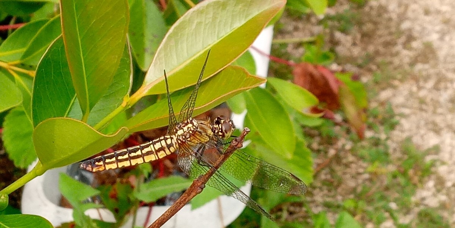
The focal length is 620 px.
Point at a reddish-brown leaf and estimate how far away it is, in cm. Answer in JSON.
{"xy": [318, 83], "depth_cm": 24.5}
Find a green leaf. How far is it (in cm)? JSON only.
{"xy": [204, 100], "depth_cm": 12.0}
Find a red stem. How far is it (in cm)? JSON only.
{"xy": [274, 57], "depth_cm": 21.8}
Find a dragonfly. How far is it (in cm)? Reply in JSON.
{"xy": [203, 154], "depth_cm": 15.7}
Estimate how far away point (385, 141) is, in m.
0.289
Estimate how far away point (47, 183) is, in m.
0.189
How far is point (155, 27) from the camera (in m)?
0.156
